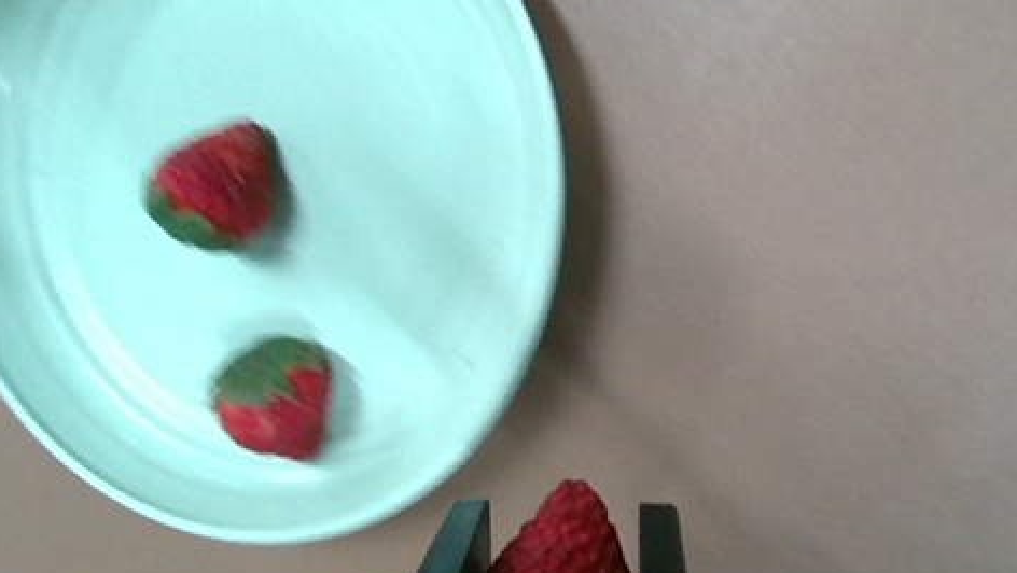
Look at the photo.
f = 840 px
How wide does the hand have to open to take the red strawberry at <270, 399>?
2.9cm
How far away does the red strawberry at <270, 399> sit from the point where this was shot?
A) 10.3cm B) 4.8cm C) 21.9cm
C) 21.9cm
